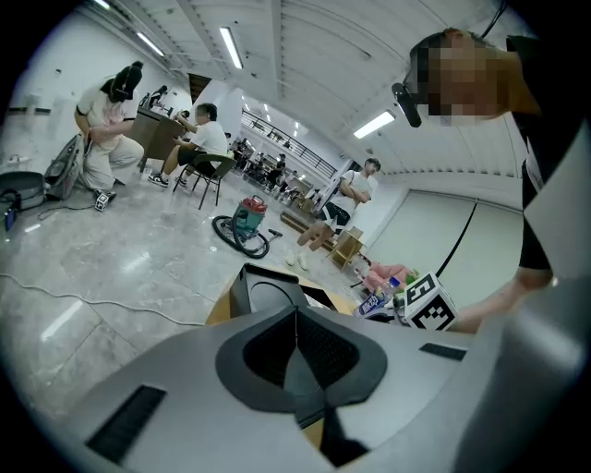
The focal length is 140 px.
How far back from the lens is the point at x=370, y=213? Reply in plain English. The point at x=370, y=213 appears at a camera distance of 3.61 m.
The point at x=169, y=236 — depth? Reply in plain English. The point at x=169, y=236 has a depth from the camera of 0.82 m.
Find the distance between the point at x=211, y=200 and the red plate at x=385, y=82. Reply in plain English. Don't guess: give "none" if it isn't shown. none
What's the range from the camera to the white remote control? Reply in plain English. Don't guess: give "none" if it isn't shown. none
